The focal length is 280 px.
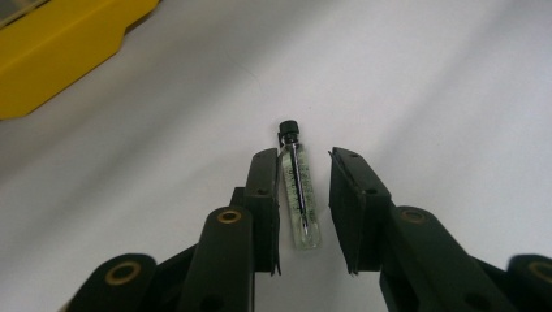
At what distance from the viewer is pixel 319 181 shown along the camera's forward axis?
0.116 metres

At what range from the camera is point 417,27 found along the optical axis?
144 mm

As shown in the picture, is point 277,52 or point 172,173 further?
point 277,52

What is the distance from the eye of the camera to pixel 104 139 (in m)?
0.117

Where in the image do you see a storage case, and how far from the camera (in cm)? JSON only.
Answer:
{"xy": [59, 52], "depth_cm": 11.0}

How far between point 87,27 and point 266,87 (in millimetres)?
75

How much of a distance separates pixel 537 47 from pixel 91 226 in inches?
8.75

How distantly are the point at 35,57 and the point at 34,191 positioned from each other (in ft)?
0.167

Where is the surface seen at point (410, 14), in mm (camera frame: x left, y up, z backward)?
(-70, 74, -146)

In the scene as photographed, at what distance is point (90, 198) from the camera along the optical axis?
10.9 cm

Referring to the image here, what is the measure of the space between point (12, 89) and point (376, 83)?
0.149m

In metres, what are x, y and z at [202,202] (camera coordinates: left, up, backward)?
(0.029, -0.018, -0.111)

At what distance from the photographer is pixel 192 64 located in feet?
0.427

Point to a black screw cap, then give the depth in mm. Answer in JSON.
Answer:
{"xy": [289, 128], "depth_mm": 116}

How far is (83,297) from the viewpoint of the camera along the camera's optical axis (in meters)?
0.051

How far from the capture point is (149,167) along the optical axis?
0.114m

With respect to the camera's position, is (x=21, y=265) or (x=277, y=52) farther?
(x=277, y=52)

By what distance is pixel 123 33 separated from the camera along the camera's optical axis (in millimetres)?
125

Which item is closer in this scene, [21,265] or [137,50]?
[21,265]
